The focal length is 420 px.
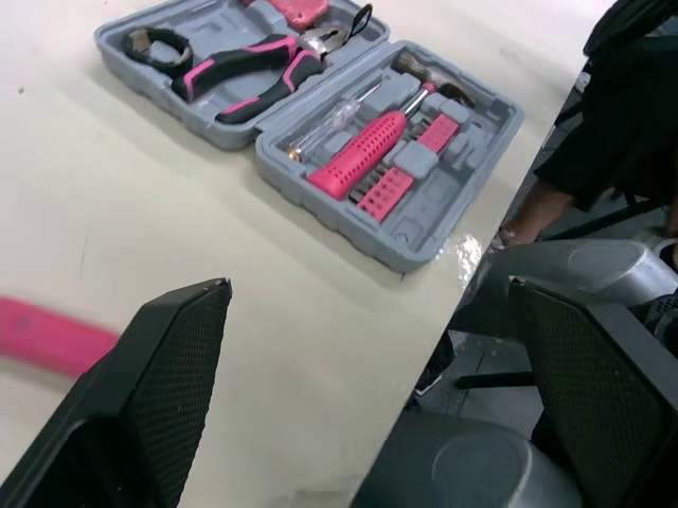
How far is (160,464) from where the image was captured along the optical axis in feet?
0.213

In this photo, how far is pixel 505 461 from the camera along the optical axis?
251mm

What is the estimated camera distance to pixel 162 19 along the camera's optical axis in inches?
11.02

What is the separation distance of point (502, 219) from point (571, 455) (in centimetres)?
21.9

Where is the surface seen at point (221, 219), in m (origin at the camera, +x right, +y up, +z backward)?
(-0.062, 0.019, -0.222)

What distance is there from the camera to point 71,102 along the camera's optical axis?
24.6cm

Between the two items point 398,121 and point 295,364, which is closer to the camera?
point 295,364

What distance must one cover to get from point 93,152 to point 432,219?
19.6 centimetres

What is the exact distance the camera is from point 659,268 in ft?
1.126

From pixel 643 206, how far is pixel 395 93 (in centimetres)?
95.7

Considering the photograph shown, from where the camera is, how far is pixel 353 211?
21.9 centimetres

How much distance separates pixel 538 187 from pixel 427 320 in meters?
0.816

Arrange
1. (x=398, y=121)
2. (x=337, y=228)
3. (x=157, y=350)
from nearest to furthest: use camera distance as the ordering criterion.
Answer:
(x=157, y=350), (x=337, y=228), (x=398, y=121)

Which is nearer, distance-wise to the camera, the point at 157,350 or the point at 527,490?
the point at 157,350

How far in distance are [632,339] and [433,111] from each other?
0.870 feet

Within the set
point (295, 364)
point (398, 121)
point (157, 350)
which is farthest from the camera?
point (398, 121)

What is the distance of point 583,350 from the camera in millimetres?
73

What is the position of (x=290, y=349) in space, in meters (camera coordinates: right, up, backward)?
(-0.022, -0.044, -0.193)

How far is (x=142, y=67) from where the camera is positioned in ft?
0.810

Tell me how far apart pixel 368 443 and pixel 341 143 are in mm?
174

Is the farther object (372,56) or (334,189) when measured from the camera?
(372,56)

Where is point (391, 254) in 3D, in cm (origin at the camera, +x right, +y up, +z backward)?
(2.8, 0.0, -21.6)

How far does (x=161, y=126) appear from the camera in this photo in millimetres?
249
